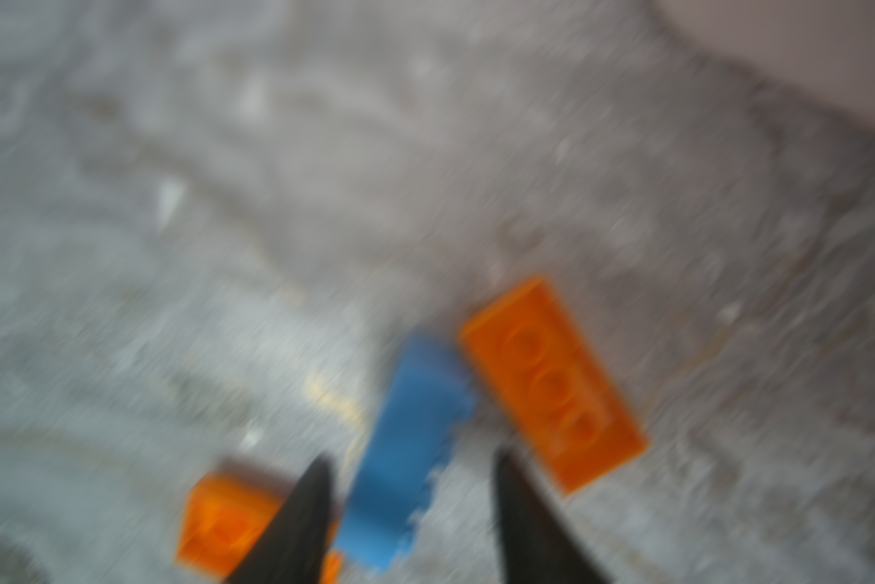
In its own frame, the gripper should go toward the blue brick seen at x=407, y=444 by 0.1 cm to the right and 0.5 cm up.
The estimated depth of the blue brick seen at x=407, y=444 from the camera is 9.6 cm.
